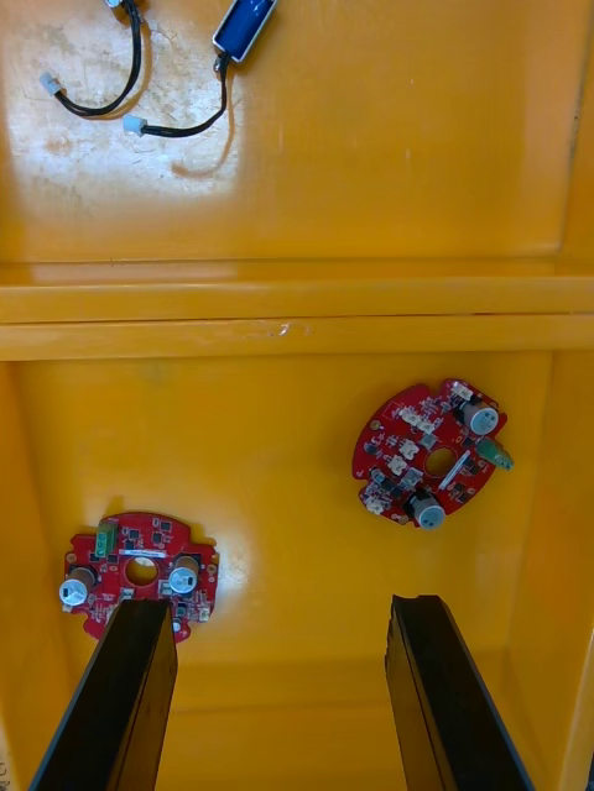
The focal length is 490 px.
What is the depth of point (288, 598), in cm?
31.2
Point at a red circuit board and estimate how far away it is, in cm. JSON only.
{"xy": [160, 539], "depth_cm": 29.1}
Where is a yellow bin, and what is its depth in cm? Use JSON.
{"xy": [229, 334], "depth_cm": 19.7}
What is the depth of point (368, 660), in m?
0.331
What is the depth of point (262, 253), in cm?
25.0
